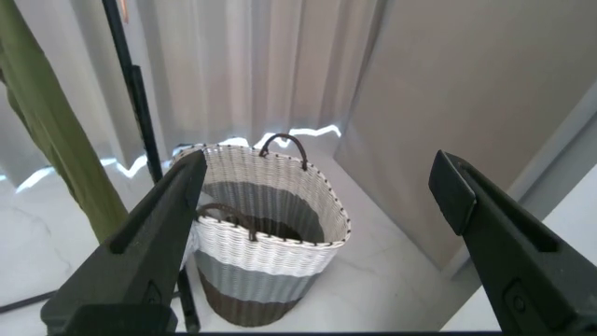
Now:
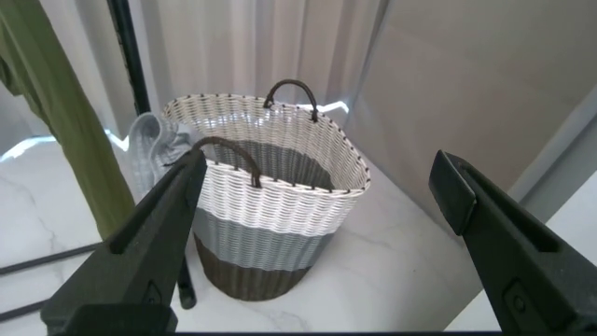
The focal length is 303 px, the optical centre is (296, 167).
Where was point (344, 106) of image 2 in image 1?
[336, 130]
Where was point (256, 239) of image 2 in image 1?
[254, 279]
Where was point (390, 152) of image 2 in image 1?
[377, 180]
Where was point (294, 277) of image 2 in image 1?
[287, 307]
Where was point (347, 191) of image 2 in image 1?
[330, 244]
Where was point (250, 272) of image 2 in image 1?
[248, 304]
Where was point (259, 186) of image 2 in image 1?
[256, 240]
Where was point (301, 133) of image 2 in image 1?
[293, 177]
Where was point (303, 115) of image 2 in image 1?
[294, 164]
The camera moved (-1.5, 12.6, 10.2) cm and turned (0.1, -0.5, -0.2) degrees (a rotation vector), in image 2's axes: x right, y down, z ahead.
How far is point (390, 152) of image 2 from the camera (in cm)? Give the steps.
In image 1: (377, 180)
Lens distortion: small
Without the rotation = (377, 180) rotated by (-0.1, 0.5, 0.2) degrees = (380, 181)
Shift in y = 181 - 152 = 29 px
Pixels from centre = 181 - 167 = 14 px
Depth = (focal length * move down - pixels from centre * move ahead) / shift = (303 * 12.6 - 14 * 10.2) / 29 = (3817.8 - 142.8) / 29 = 3675 / 29 = 126.7 cm
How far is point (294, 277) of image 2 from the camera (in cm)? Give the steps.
In image 1: (287, 307)
Lens distortion: small
Without the rotation = (287, 307) rotated by (-0.1, 0.5, 0.2) degrees = (289, 308)
Shift in y = 308 - 277 = 31 px
Pixels from centre = 308 - 167 = 141 px
Depth = (focal length * move down - pixels from centre * move ahead) / shift = (303 * 12.6 - 141 * 10.2) / 31 = (3817.8 - 1438.2) / 31 = 2379.6 / 31 = 76.8 cm
